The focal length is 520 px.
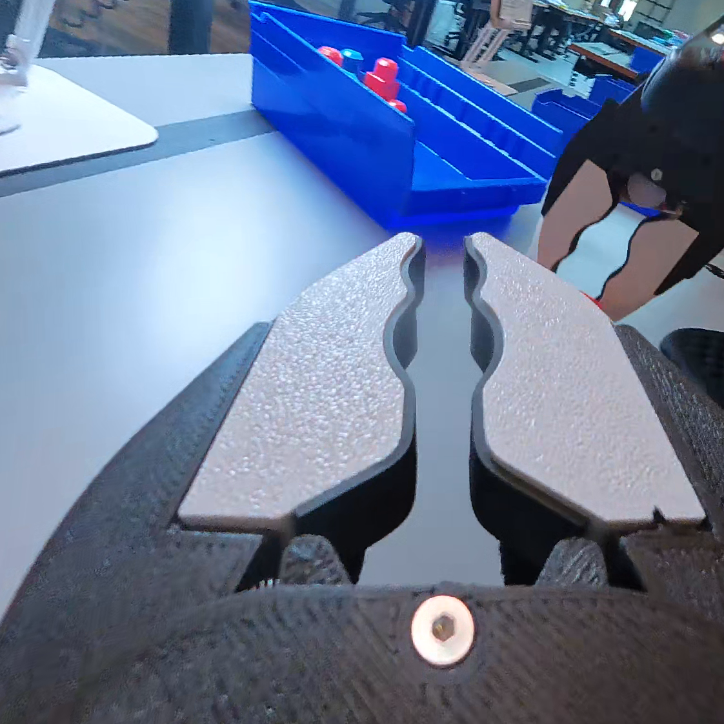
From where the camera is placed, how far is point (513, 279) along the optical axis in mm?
102

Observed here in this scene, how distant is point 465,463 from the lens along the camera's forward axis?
287 mm

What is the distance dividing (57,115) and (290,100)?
0.192m

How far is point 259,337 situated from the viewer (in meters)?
0.096

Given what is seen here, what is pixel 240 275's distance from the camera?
353 mm

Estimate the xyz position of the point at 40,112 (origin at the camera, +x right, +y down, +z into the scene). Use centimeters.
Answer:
(-24.5, -20.0, 42.6)

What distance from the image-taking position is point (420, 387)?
12.63 inches

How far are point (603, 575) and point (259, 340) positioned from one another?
64mm

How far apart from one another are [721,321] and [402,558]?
18.08 inches

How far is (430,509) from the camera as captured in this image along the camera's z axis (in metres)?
0.263

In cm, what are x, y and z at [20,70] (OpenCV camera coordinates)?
(-26.8, -23.9, 43.5)

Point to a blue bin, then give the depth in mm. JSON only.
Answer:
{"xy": [362, 138], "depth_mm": 423}

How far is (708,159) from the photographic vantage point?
0.712ft

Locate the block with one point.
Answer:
(592, 299)

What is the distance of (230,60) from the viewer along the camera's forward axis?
654mm
